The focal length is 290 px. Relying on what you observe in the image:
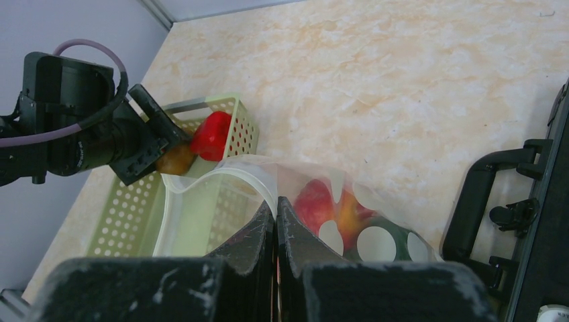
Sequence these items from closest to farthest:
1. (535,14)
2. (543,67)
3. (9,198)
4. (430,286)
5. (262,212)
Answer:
(430,286) < (262,212) < (543,67) < (535,14) < (9,198)

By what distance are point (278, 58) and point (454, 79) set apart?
0.299m

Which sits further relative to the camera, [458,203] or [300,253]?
[458,203]

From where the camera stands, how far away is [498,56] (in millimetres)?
374

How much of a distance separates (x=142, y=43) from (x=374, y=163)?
698 millimetres

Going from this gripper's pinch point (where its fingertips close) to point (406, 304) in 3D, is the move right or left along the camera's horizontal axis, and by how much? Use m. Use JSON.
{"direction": "right", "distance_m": 0.017}

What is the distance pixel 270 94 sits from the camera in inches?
20.13

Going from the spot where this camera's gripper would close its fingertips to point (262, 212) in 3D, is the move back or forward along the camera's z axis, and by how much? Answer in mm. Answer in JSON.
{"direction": "back", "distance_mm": 31}

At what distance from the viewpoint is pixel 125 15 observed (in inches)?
28.09

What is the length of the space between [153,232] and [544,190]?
508mm

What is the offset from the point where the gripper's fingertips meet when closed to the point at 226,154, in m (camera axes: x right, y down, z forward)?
(-0.074, -0.032, 0.242)

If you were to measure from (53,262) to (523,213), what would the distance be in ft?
2.421

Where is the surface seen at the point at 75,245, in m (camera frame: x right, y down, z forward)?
(-0.401, 0.158, 0.550)

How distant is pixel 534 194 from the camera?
0.261m

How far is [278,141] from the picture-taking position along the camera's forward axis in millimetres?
459

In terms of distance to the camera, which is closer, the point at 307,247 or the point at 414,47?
the point at 307,247

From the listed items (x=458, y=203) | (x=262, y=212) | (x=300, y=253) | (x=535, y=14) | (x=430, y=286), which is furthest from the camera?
(x=535, y=14)

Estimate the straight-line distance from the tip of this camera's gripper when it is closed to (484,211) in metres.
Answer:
0.254

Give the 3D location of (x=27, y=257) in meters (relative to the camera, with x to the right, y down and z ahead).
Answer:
(-0.535, 0.196, 0.596)

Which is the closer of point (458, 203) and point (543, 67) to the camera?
point (458, 203)

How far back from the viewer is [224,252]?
0.261 ft

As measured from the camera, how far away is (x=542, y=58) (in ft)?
1.151

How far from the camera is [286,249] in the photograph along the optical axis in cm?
8.2

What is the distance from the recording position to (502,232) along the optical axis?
290 millimetres

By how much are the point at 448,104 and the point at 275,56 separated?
1.033 feet

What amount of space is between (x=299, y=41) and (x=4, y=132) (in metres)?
0.445

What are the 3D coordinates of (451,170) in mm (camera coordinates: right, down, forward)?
(196, 9, 338)
